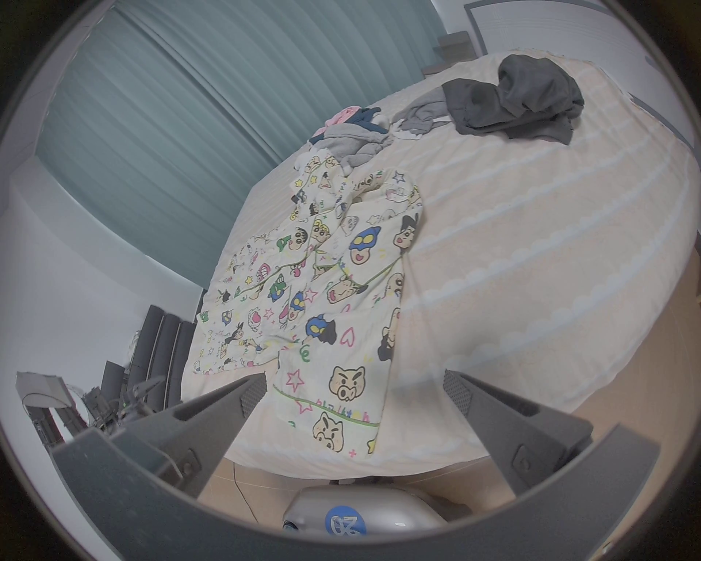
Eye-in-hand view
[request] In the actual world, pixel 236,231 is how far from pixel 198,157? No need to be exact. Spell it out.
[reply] Ninety-two centimetres
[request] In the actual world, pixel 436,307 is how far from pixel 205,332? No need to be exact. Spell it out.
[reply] Fifty-eight centimetres
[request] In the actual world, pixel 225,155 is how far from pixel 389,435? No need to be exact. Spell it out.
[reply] One hundred seventy centimetres
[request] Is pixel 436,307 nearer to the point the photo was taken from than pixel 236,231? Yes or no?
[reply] Yes
